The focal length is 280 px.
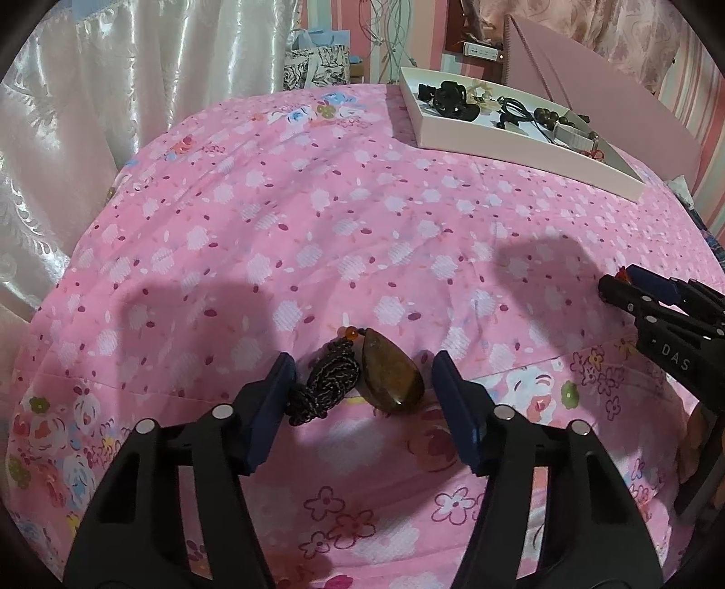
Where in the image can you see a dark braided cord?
[329,378]

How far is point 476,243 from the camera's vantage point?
163 millimetres

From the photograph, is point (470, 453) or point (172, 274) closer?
point (470, 453)

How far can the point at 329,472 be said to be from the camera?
3.64 inches

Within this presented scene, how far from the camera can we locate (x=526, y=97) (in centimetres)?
33.2

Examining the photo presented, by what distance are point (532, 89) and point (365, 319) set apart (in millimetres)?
1221

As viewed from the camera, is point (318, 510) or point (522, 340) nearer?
point (318, 510)

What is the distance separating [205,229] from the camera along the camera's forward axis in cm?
15.7

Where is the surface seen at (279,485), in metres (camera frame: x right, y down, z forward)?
(-0.033, 0.078, 0.088)

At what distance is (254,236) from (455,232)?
12.4 centimetres

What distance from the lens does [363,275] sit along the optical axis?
0.481 feet

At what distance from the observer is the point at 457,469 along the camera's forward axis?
0.092 metres

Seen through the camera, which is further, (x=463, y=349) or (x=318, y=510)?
(x=463, y=349)

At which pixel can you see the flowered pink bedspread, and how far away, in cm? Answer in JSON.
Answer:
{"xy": [317, 227], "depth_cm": 16.5}

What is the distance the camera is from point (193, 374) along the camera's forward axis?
0.111m

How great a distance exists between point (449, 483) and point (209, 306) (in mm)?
141

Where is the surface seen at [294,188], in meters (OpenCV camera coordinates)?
(-0.048, -0.071, 0.185)

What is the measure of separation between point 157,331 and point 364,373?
113 millimetres

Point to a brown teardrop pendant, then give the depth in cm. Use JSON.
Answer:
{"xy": [392, 374], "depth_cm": 10.8}

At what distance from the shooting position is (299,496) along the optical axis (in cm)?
8.6
